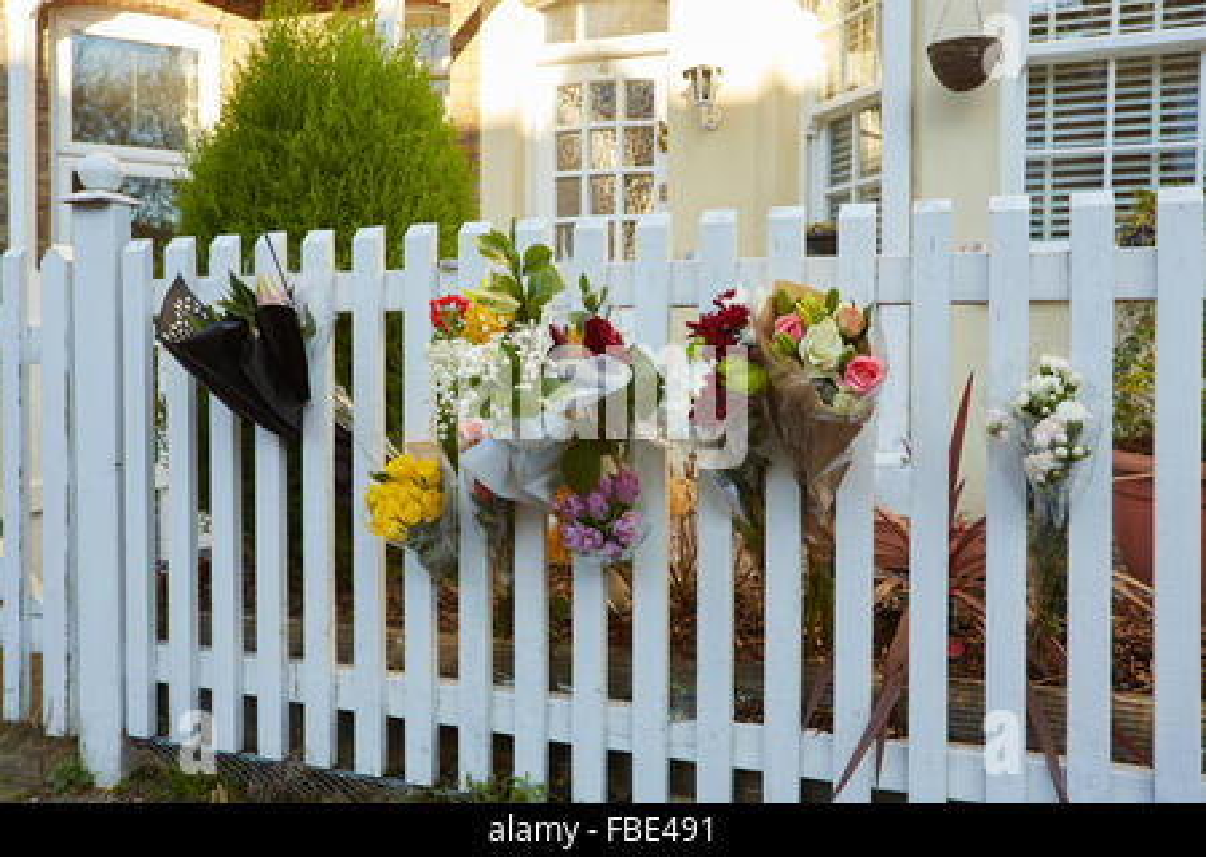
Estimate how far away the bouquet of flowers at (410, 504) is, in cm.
215.2
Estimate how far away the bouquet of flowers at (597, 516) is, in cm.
200.4
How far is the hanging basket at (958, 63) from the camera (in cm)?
395.5
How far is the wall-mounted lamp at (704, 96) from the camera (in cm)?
510.4
